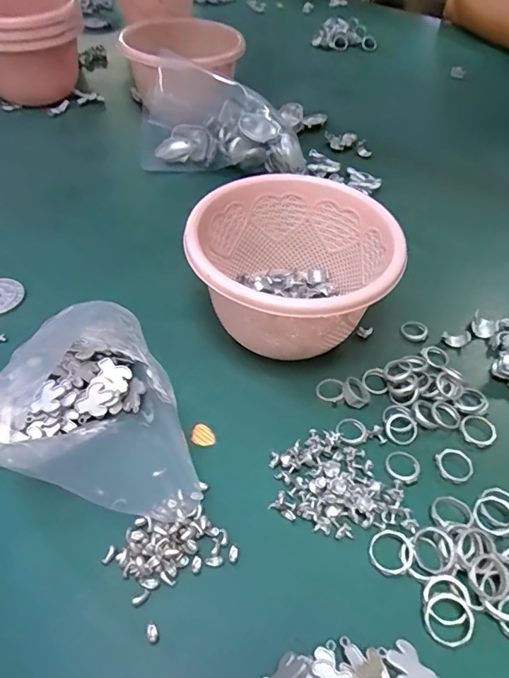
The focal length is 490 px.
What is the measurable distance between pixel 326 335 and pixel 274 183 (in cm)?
14.1

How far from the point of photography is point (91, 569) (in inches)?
10.62

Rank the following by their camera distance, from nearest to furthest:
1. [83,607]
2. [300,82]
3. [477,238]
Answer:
1. [83,607]
2. [477,238]
3. [300,82]

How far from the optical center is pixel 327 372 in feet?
1.21

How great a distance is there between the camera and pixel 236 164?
544mm

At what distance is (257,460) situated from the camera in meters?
0.32

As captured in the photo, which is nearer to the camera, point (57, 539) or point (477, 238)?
point (57, 539)

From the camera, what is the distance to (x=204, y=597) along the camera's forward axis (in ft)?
0.86

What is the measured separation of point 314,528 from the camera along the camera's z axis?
28.8cm

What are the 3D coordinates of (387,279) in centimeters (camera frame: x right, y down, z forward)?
(8.6, -3.9, 31.6)

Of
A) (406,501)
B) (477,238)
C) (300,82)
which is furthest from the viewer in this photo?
(300,82)

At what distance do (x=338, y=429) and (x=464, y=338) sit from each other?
13.8 cm

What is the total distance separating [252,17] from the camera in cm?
90.3

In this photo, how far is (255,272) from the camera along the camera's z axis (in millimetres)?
430

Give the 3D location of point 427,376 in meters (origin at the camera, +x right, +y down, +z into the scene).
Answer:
(0.128, 0.027, 0.358)

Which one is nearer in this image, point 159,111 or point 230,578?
point 230,578

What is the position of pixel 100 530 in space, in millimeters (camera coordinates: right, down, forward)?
(-90, 111, 281)

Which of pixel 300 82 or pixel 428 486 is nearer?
pixel 428 486

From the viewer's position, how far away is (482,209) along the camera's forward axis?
0.53 meters

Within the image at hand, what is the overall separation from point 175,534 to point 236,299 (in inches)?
5.67

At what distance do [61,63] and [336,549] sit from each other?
0.67m

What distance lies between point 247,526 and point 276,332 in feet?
0.41

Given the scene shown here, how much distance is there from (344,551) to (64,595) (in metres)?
0.16
